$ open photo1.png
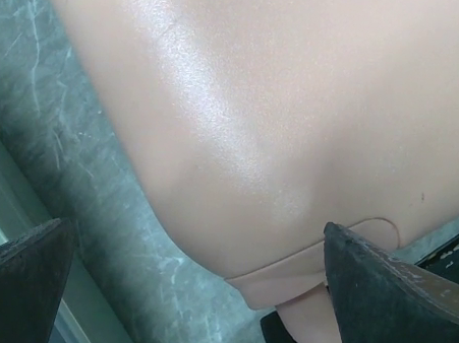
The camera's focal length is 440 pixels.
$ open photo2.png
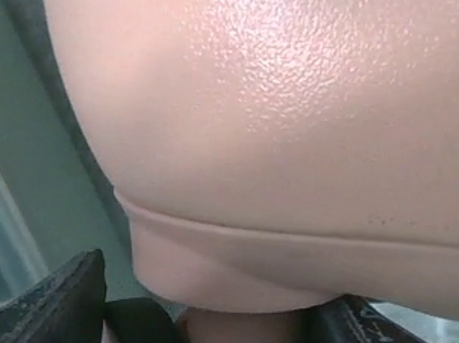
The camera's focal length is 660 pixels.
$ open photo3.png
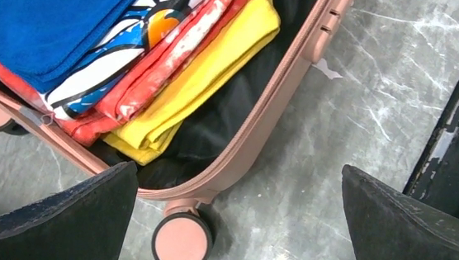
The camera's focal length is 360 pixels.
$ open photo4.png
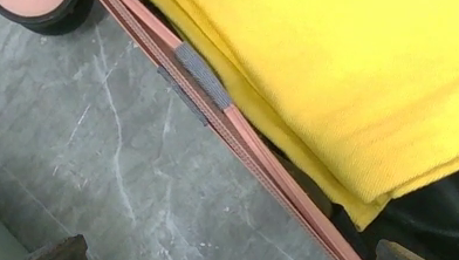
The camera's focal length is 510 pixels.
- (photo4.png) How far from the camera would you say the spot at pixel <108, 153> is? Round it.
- 32 cm.
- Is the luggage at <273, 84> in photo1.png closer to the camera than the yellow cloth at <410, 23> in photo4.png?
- Yes.
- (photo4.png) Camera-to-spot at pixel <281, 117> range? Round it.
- 26 cm.
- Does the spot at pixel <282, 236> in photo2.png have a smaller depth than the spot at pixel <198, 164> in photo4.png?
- Yes.
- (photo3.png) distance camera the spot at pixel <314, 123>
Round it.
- 37 cm.
